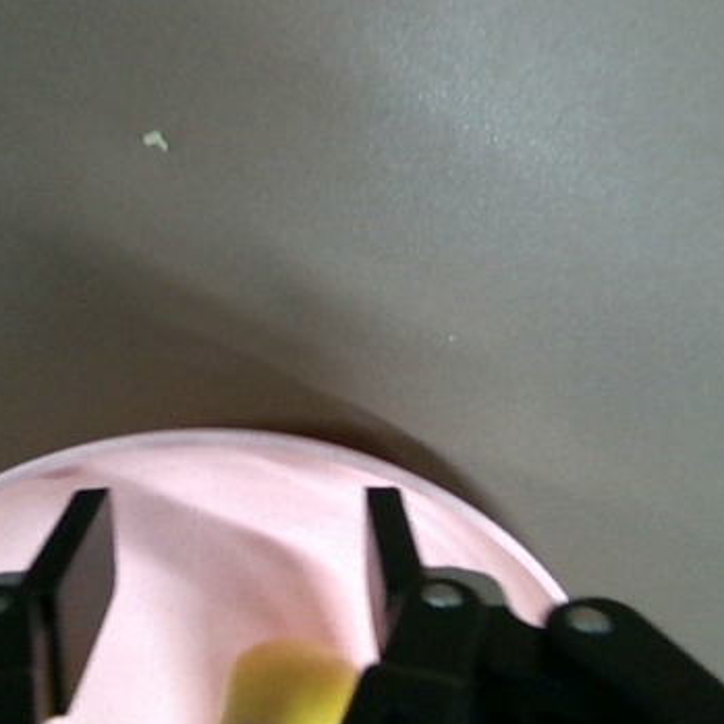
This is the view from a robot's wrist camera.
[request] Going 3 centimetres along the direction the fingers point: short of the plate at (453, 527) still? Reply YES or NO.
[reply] NO
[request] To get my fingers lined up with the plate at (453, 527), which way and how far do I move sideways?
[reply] 4.7 centimetres right
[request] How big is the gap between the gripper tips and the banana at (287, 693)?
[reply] 3.0 centimetres
